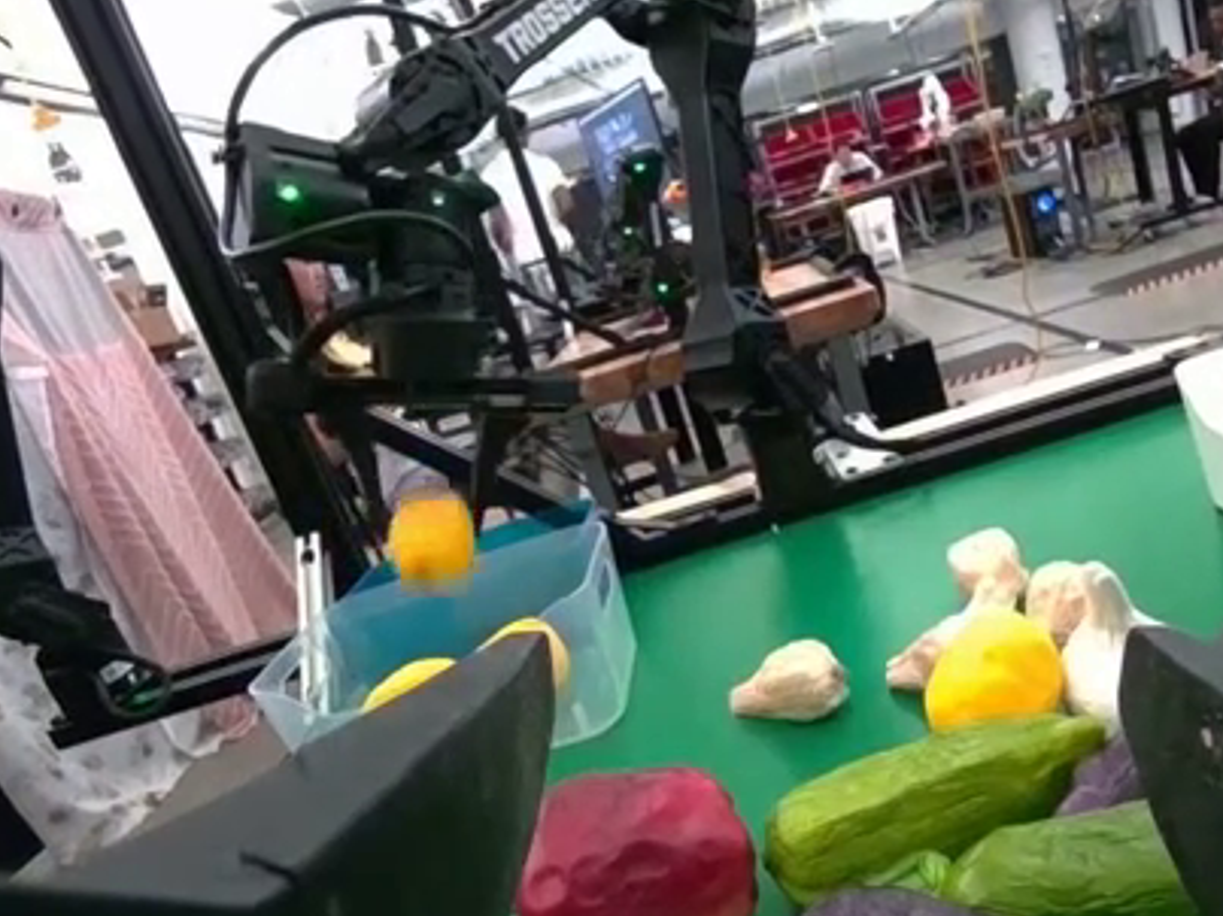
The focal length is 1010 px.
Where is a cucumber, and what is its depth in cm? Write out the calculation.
Pixel: (918, 799)
Edges: (765, 855), (1099, 741)
Size in pixels = √((1099 − 765)² + (855 − 741)²) = 353 px
Actual size ≈ 12.2 cm
Distance from the camera = focal length × actual size ÷ size in pixels = 1010 × 12.2 ÷ 353 = 34.9 cm
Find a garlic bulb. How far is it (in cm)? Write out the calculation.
Pixel: (796, 690)
Edges: (748, 680), (845, 680)
Size in pixels = 845 − 748 = 97 px
Actual size ≈ 5.0 cm
Distance from the camera = focal length × actual size ÷ size in pixels = 1010 × 5.0 ÷ 97 = 52.1 cm
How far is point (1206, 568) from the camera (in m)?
0.516
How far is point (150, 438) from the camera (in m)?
3.656
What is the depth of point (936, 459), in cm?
80.4
